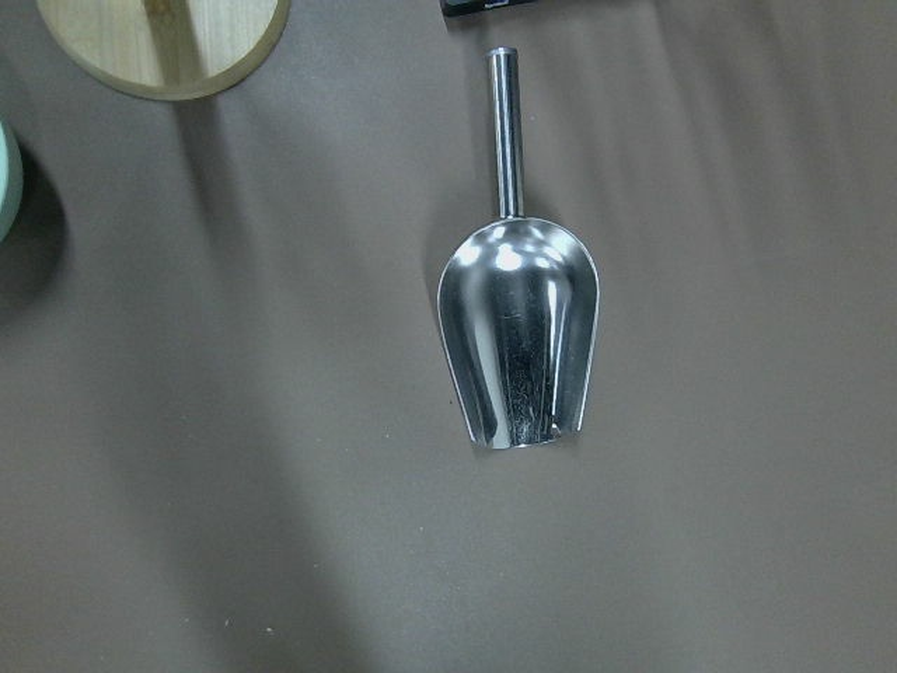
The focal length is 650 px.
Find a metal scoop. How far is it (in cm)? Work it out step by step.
Position in the image: (519, 286)
Edges: (517, 80), (517, 446)
Apparent size = 446 - 80 = 366 px
Actual size ~ 21.9 cm
Distance from the camera = focal length * actual size / apparent size = 650 * 21.9 / 366 = 38.9 cm
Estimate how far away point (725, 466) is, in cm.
43.8
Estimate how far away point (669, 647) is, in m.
0.436
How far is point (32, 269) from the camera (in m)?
0.387
